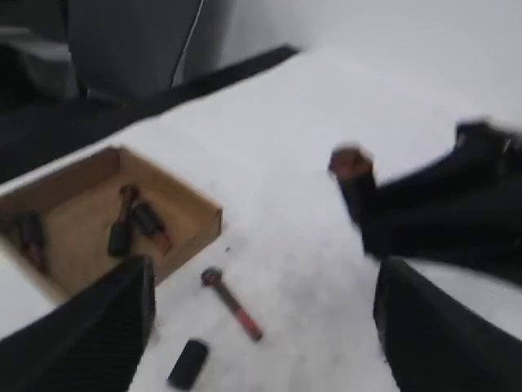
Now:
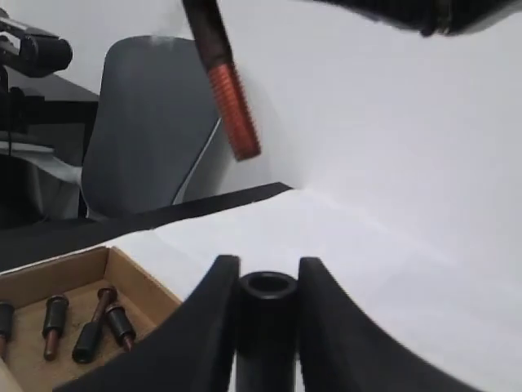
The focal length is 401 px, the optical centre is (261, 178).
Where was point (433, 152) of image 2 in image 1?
out of view
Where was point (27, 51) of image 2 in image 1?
out of view
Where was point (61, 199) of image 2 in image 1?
[57, 79]
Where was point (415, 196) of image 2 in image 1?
[436, 47]
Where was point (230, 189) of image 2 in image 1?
[232, 55]
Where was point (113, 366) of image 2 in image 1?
on the gripper
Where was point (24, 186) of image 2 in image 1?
[15, 67]
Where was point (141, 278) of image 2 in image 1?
[157, 173]
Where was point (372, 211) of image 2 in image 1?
[387, 69]
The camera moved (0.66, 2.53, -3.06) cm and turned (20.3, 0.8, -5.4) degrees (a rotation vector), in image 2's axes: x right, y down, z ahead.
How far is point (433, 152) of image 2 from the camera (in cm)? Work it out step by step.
In image 1: out of view, so can't triangulate
Depth by eye ≈ 69.7 cm
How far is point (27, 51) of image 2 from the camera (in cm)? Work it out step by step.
In image 1: out of view, so can't triangulate
Depth by eye ≈ 93.7 cm
